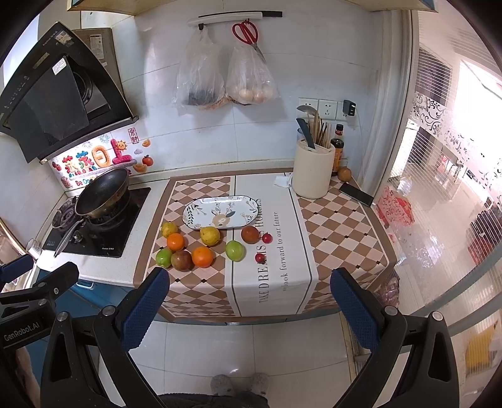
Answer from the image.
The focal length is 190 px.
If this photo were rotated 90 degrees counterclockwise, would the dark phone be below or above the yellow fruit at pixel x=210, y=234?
above
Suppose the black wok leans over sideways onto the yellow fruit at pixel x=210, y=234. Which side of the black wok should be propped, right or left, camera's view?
right
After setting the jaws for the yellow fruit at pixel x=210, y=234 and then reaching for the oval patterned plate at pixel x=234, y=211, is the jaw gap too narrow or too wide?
too narrow
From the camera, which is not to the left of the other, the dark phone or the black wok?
the dark phone
